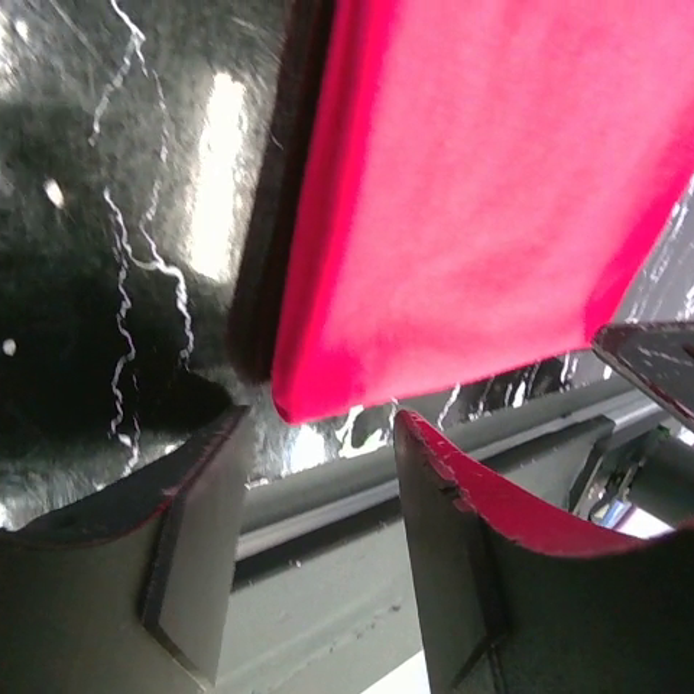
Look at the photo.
- the red cloth @ (506, 151) lateral displacement from the jaws: right: 5.4 cm
- the red cloth @ (506, 151) approach depth from fingertips: 6.9 cm
